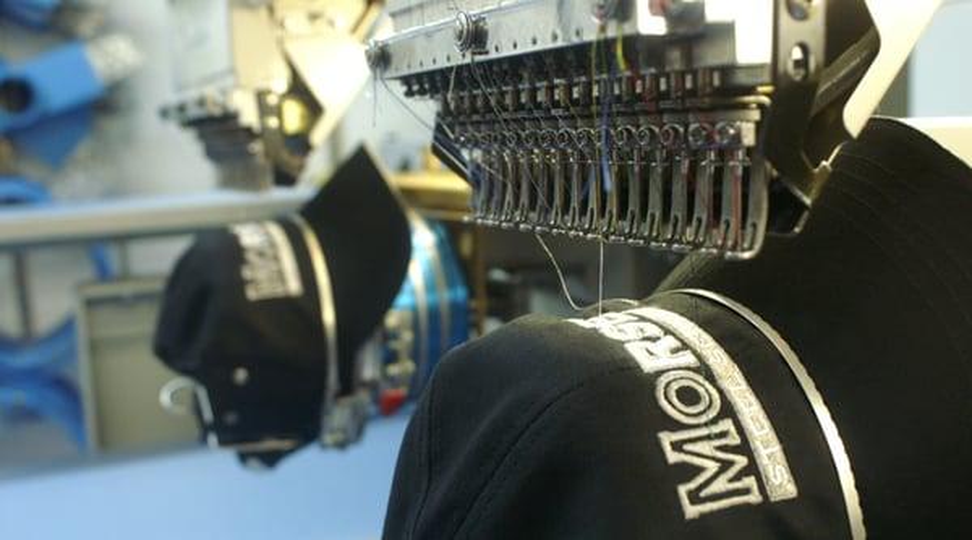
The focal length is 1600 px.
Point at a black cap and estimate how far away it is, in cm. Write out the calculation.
Location: (281, 312)
Edge pixels: (203, 425), (381, 175)
Span in the image = sqrt((381 - 203)**2 + (425 - 175)**2) = 307 px
Actual span ~ 20.5 cm
Distance from the camera = focal length * actual span / span in the image = 1600 * 20.5 / 307 = 106.8 cm
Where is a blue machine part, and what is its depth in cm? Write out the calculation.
Location: (433, 299)
Edge pixels: (420, 390), (433, 222)
Span in the image = sqrt((433 - 420)**2 + (390 - 222)**2) = 169 px
Actual span ~ 12.0 cm
Distance from the camera = focal length * actual span / span in the image = 1600 * 12.0 / 169 = 113.6 cm
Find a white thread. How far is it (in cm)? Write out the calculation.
Location: (558, 271)
Edge pixels: (537, 234), (577, 310)
Span in the image = sqrt((577 - 537)**2 + (310 - 234)**2) = 86 px
Actual span ~ 4.2 cm
Distance from the camera = focal length * actual span / span in the image = 1600 * 4.2 / 86 = 78.1 cm
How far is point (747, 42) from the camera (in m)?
0.606
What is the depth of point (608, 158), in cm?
66.9
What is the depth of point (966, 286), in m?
0.632
